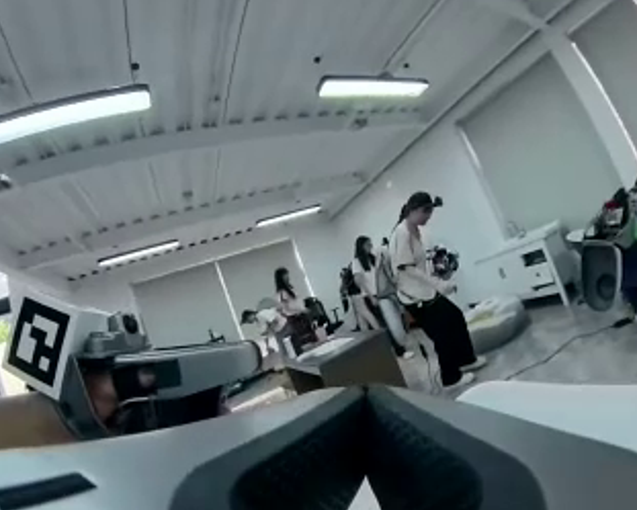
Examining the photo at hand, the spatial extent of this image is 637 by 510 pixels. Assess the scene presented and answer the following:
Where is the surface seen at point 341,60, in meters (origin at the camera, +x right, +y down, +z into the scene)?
(0.143, -1.621, 2.329)

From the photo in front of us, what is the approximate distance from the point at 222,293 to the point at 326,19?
3841 mm

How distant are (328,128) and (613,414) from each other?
3.14 m

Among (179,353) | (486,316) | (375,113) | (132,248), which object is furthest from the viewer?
(132,248)

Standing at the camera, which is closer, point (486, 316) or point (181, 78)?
point (181, 78)

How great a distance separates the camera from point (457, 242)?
12.761ft

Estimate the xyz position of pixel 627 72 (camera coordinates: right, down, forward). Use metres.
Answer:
(2.675, -1.633, 1.661)

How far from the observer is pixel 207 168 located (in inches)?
131.33

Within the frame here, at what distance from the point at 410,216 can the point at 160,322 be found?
13.005ft

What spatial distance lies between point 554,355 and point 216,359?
2.42 meters

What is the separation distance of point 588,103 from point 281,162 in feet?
11.34

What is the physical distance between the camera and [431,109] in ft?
11.32

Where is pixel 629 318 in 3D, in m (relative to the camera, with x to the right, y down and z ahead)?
(2.186, 0.498, 1.542)

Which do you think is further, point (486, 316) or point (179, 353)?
point (486, 316)

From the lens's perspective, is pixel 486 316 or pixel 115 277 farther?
pixel 115 277

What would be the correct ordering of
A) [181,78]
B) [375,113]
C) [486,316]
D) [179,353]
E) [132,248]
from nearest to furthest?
[179,353]
[181,78]
[486,316]
[375,113]
[132,248]

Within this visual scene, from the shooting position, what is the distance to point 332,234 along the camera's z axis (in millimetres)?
4940

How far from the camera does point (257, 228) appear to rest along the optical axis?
4.82 m

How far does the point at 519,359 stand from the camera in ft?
6.60

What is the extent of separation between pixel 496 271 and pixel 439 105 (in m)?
2.11

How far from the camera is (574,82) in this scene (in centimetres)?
210.2

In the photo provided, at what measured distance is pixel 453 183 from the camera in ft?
12.09

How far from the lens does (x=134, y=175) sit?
113.53 inches
